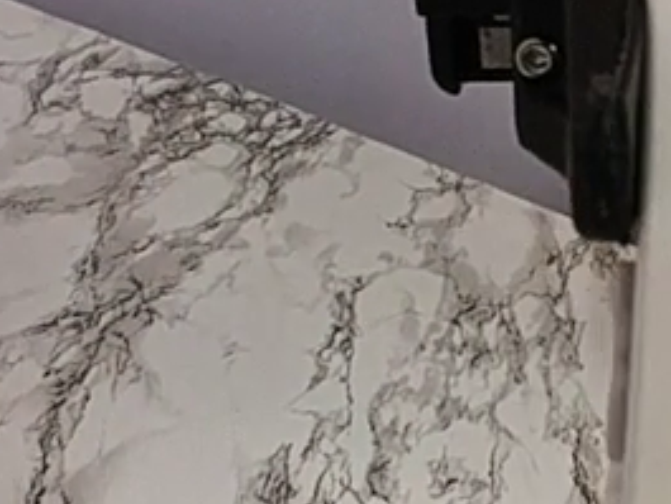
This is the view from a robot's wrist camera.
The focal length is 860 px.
The surface at (284, 444) and the surface at (497, 191): which one is nearer to the camera? The surface at (284, 444)
How far is the surface at (77, 186) from me, looking through this camera (centimetres)? 54.5cm
How far back from the lens is the surface at (462, 305) (centimetres)? 55.3cm
